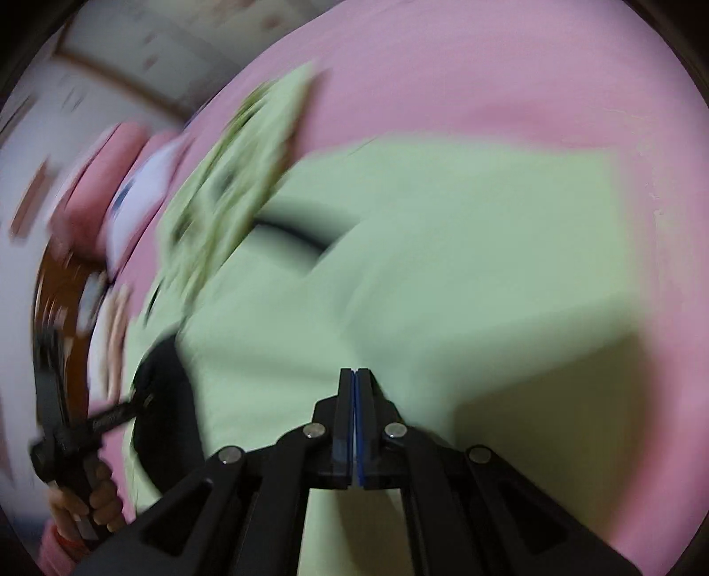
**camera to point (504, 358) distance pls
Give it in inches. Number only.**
3.0

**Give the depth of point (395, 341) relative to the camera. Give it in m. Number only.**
0.101

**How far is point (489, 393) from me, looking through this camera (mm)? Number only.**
77

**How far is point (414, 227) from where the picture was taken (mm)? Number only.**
106

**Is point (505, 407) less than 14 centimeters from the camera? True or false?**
true

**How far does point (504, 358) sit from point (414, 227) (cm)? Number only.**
6.2

